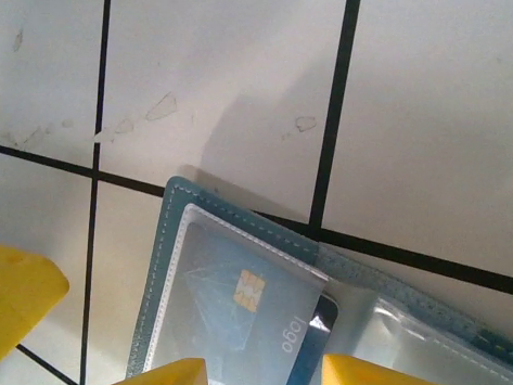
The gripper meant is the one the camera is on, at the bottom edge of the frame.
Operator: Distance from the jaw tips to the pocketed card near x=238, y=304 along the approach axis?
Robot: 3.6 centimetres along the approach axis.
